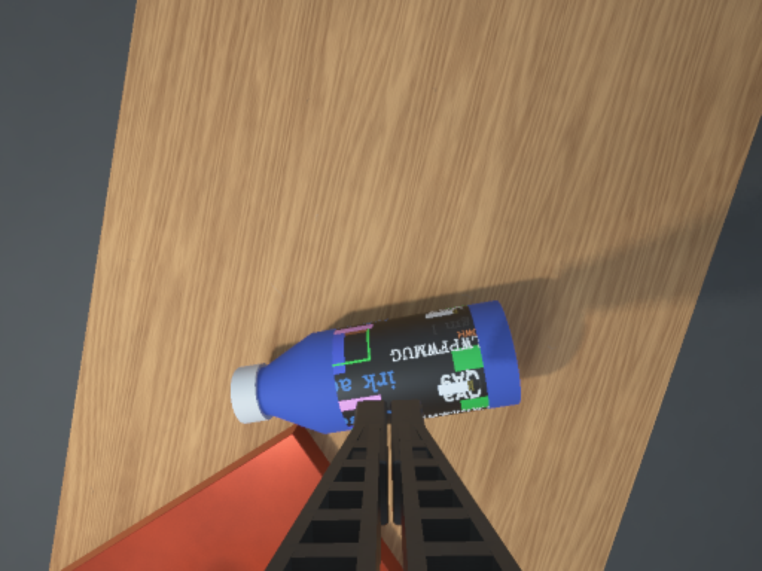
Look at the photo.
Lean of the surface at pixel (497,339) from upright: 60°
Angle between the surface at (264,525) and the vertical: 90°
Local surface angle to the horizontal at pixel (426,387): 6°
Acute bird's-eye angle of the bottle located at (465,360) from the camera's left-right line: 11°
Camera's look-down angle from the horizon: 82°
